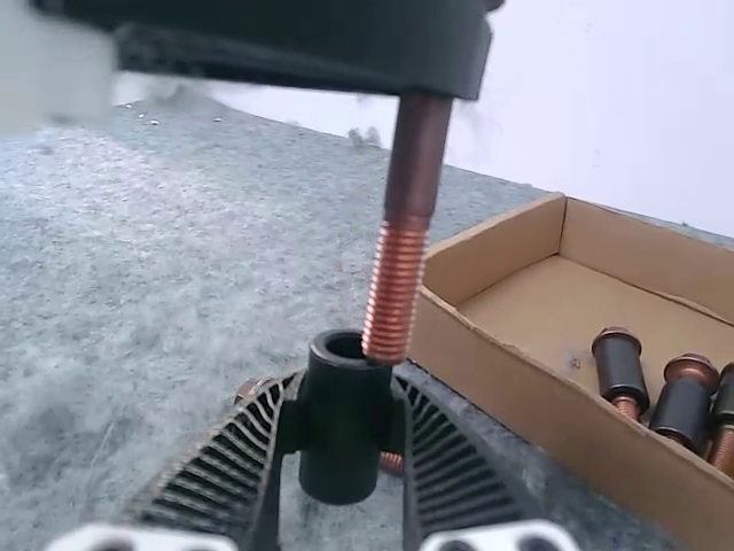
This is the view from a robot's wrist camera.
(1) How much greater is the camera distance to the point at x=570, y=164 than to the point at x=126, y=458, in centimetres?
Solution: 25.7 centimetres
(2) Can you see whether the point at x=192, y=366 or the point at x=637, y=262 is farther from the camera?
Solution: the point at x=637, y=262
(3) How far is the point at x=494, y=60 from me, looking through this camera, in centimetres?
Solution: 43.9 centimetres
